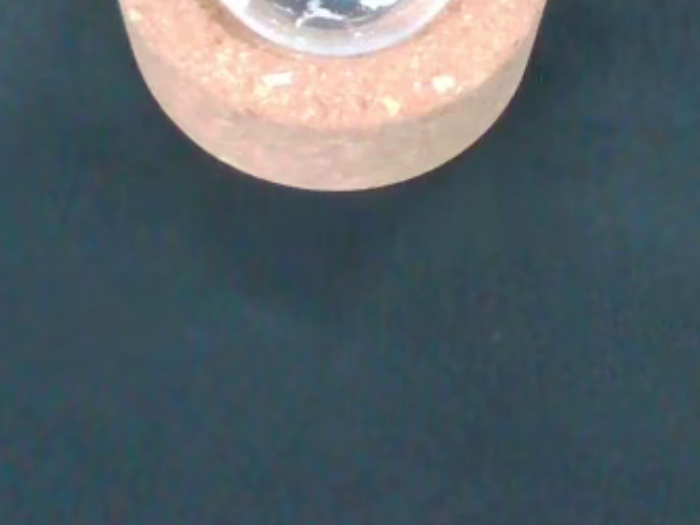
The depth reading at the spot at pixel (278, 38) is 21.4 cm.
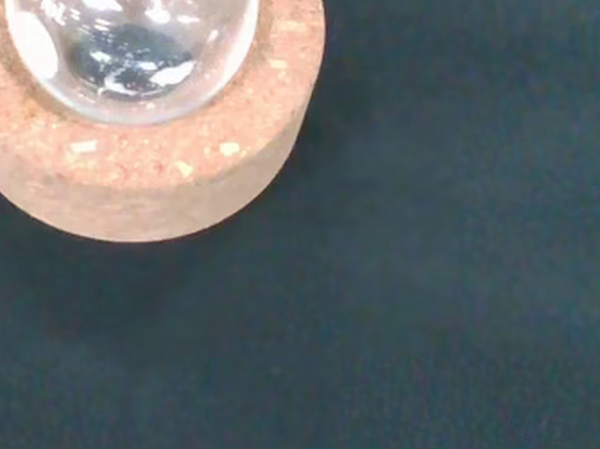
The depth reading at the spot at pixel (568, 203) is 25.0 cm.
